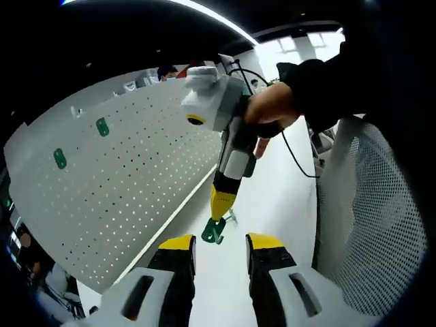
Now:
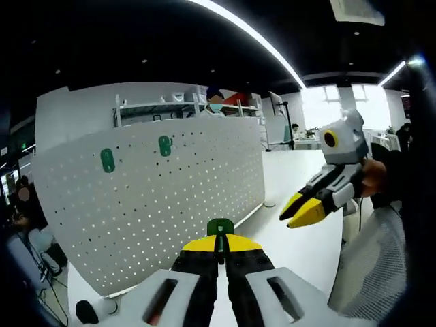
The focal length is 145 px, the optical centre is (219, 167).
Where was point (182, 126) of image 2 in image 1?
[115, 104]
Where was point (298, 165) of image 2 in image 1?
hidden
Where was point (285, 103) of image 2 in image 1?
[237, 61]
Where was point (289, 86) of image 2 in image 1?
[242, 46]
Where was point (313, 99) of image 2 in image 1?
[268, 53]
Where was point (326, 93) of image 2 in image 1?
[282, 45]
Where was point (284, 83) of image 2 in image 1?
[235, 44]
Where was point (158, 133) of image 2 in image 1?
[95, 118]
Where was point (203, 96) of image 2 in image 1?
[154, 77]
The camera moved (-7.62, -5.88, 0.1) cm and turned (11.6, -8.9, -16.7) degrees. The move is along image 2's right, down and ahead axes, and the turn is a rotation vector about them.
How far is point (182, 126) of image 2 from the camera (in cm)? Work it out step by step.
Match in image 1: (115, 104)
Lens distortion: too large to triangulate
Depth by eye ~ 32.3 cm
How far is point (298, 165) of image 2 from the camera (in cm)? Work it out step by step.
Match in image 1: hidden, so can't triangulate
Depth by eye ~ 106.9 cm
